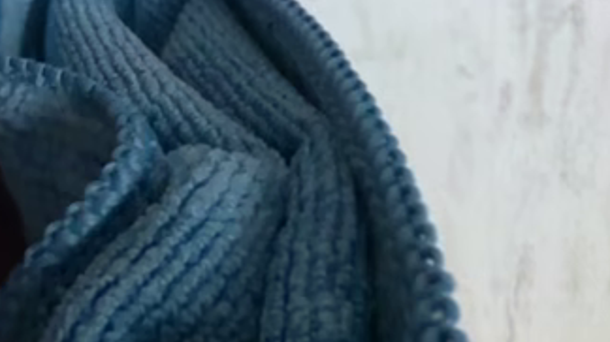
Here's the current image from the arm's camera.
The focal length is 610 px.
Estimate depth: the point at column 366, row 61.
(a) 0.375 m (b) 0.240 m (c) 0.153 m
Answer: (b)
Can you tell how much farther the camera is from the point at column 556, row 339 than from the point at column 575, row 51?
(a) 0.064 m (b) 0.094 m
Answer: (b)
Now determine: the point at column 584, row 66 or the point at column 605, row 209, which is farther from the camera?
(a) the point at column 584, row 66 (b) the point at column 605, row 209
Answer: (b)
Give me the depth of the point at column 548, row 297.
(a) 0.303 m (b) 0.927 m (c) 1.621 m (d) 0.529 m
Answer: (a)
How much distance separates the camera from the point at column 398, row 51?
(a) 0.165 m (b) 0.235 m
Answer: (b)
